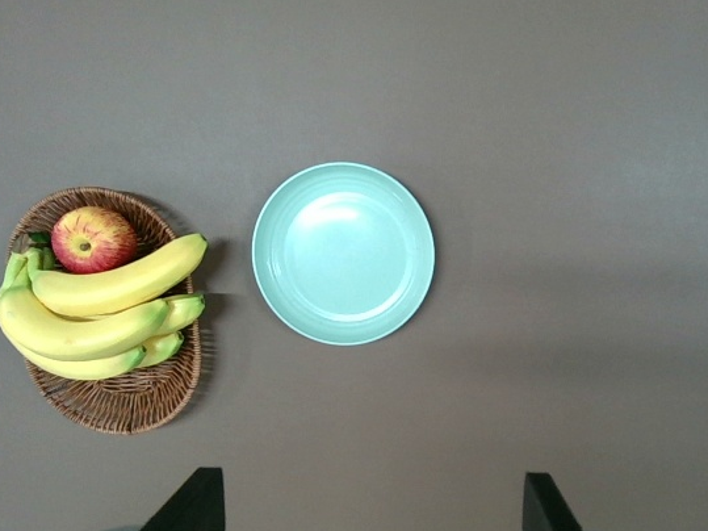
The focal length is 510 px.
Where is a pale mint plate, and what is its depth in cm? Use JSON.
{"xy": [343, 249], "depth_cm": 57.0}
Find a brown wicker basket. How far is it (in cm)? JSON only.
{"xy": [142, 400], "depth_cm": 59.9}
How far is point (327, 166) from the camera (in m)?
0.536
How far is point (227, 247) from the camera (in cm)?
57.6
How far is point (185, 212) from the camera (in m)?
0.569
